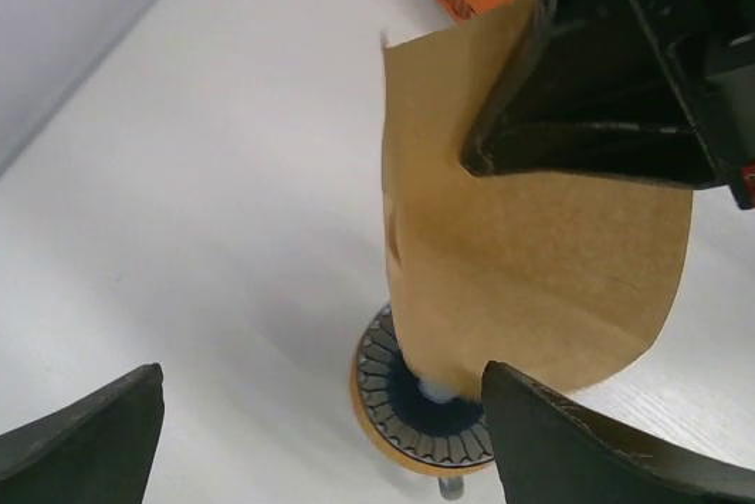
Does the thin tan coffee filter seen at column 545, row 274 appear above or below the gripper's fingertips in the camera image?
Above.
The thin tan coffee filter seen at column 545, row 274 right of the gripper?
Yep.
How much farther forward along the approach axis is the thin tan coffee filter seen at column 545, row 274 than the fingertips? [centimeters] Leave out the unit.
5
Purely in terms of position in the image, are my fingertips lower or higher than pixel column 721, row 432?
Higher.
